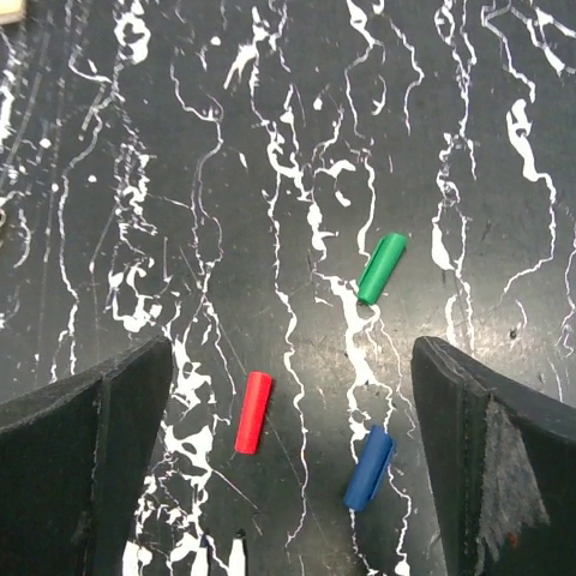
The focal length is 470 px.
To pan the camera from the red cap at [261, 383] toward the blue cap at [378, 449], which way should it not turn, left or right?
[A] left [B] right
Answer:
[A]
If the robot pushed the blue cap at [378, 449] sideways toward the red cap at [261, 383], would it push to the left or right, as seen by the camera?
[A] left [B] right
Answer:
[A]
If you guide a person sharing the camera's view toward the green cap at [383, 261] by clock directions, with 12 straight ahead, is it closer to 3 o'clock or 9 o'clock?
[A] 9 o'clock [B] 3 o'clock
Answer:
[B]
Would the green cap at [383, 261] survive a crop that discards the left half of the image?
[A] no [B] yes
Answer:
[B]
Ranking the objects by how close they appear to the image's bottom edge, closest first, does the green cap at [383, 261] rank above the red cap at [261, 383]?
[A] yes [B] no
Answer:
[B]
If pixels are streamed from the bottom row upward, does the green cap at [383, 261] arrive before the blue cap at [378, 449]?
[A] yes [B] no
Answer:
[B]
